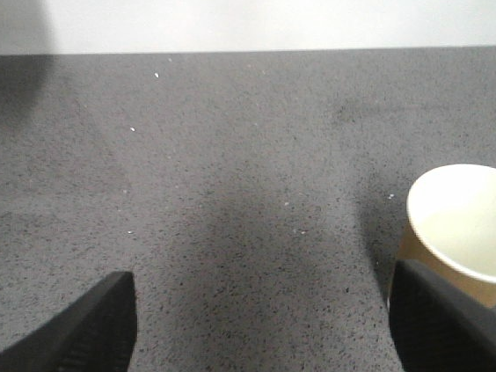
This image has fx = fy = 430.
Please estimate the fingertips' distance from the cup. Answer in mm. Roughly is fine.
Answer:
250
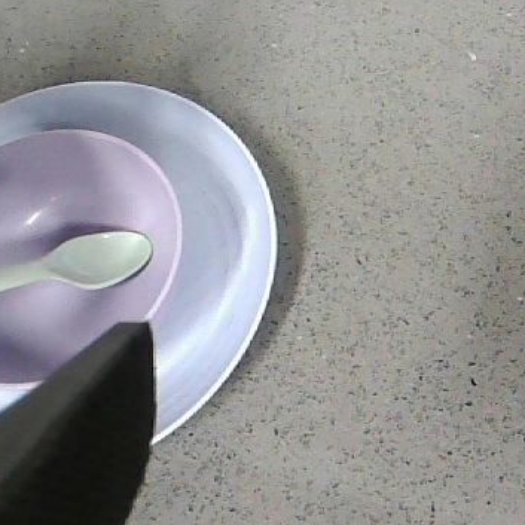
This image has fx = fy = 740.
Please estimate the fingertips' distance from the bowl near [48, 188]. Answer in mm. Roughly is fine.
Answer:
335
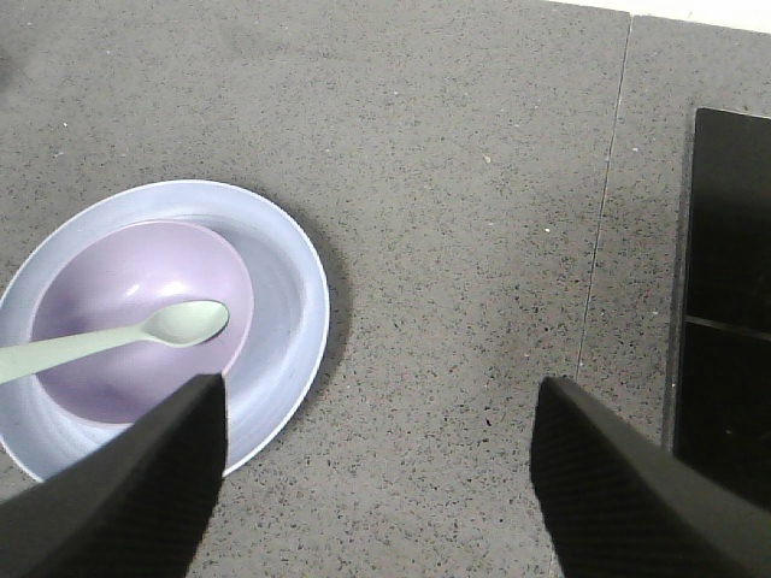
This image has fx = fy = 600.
Please estimate the fingertips' distance from the bowl near [148, 265]. Answer in mm. Roughly is fine.
Answer:
334
